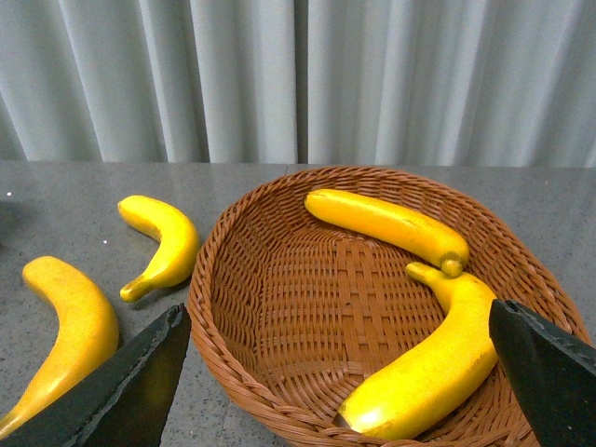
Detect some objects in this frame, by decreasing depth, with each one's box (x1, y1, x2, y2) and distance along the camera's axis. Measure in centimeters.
- yellow banana: [305, 189, 469, 278], 34.8 cm
- yellow banana: [118, 196, 199, 302], 33.6 cm
- brown wicker basket: [188, 167, 589, 447], 31.4 cm
- yellow banana: [0, 256, 119, 439], 25.9 cm
- yellow banana: [334, 263, 497, 440], 20.1 cm

